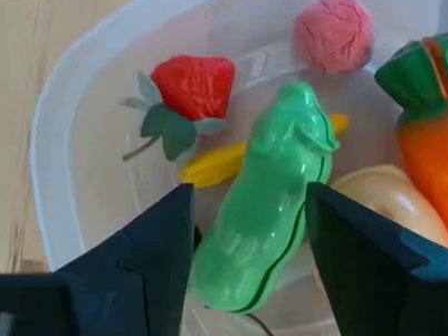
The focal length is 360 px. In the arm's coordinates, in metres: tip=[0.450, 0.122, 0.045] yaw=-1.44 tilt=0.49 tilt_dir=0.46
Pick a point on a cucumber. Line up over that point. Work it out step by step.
Cucumber: pixel (272, 193)
Going straight down, the gripper lands at: (256, 197)
Gap right in the picture ≈ 0.005 m
Gap up in the picture ≈ 0.001 m
Picture right, in the arm's axes = (cos(yaw), sin(yaw)) = (cos(-1.44), sin(-1.44)) = (0.130, -0.991)
Picture up, in the arm's axes = (-sin(yaw), cos(yaw)) = (0.991, 0.130)
Move = gap right × picture right + gap up × picture up = 0.005 × (0.130, -0.991) + 0.001 × (0.991, 0.130) = (0.002, -0.005) m
Target = tip + move = (0.450, 0.122) + (0.002, -0.005) = (0.452, 0.117) m
Length of the move = √(0.002² + (-0.005)²) = 0.005 m
Lined up to begin with (within 0.02 m)? 0.005 < 0.02, so yes
